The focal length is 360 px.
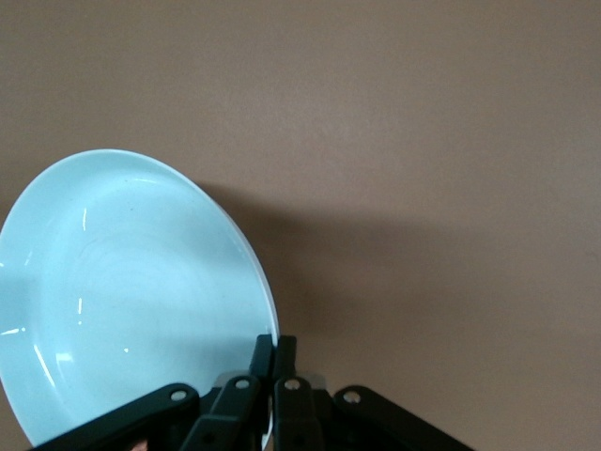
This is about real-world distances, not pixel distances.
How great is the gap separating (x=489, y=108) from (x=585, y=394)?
0.825ft

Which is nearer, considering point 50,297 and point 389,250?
point 50,297

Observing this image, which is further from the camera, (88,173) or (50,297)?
(50,297)

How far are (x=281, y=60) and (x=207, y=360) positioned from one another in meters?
0.209

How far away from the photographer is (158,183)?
6.96 inches

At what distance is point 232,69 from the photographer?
0.266 m

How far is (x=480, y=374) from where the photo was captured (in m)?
0.301

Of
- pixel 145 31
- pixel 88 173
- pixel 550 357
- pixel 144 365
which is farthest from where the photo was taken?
pixel 550 357

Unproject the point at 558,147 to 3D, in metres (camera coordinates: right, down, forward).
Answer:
(0.195, -0.060, 0.274)

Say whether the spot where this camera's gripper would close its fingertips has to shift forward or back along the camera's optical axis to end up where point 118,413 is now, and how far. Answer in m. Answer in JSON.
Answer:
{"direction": "back", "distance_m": 0.061}

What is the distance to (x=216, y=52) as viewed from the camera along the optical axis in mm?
264

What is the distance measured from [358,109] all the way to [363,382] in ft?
0.720

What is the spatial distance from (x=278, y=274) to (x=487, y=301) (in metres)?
0.170

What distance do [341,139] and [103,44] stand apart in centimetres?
18.7

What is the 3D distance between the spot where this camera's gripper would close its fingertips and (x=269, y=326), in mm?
16

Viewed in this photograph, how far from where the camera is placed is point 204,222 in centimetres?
17.5

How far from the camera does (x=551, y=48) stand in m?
0.264

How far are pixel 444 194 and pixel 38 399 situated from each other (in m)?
0.293

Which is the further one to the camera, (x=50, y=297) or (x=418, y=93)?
(x=418, y=93)

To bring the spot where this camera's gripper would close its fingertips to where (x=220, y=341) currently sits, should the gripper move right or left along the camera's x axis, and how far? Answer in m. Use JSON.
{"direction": "left", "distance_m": 0.031}

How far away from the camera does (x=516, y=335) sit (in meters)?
0.296

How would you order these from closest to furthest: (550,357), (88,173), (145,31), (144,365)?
1. (88,173)
2. (144,365)
3. (145,31)
4. (550,357)

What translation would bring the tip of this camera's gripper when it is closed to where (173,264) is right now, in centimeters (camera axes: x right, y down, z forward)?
(-5.5, -4.1, 2.1)

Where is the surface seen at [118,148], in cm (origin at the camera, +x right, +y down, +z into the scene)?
(-13.9, -5.9, 27.3)

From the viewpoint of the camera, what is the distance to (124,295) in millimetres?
196

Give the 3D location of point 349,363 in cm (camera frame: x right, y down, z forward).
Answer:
(3.9, 11.2, 29.9)

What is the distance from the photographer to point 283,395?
112 mm
